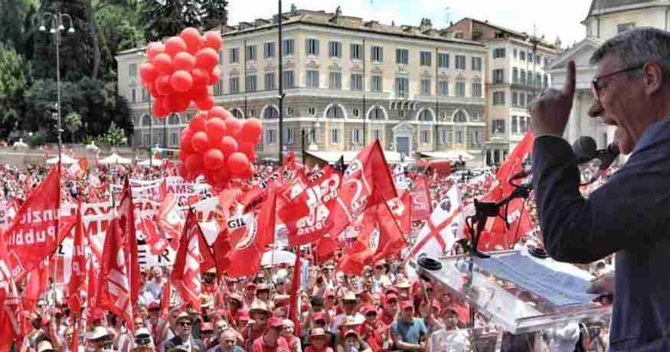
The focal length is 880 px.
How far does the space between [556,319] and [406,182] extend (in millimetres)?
19648

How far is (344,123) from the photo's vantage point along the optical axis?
74.9 m

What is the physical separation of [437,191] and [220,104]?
5210 centimetres

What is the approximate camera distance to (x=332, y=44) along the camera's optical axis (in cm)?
7378

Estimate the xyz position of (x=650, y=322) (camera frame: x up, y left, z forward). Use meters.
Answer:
(-0.33, -0.70, 2.00)

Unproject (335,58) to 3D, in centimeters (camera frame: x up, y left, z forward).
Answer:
(989, -5, 7391)

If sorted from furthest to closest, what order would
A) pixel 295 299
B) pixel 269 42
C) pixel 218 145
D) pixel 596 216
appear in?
pixel 269 42 > pixel 218 145 > pixel 295 299 > pixel 596 216

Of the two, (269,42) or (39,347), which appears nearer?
(39,347)

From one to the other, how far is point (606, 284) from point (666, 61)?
693 millimetres

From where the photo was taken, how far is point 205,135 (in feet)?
76.0

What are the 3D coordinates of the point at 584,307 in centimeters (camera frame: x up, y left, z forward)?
(-40, -77, 274)

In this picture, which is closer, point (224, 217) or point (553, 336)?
point (553, 336)

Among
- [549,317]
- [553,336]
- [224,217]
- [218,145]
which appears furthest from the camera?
[218,145]

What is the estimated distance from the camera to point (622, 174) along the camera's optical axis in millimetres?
1966

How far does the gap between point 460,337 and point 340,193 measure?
1021 centimetres

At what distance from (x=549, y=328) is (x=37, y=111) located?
256 feet

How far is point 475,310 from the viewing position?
9.94 feet

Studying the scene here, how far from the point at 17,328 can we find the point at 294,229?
5320 millimetres

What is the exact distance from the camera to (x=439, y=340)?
355 centimetres

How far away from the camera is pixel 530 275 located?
9.43ft

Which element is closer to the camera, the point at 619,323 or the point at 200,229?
the point at 619,323

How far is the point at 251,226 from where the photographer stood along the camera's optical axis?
12.3 m

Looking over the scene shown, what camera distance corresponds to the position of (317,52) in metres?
72.6
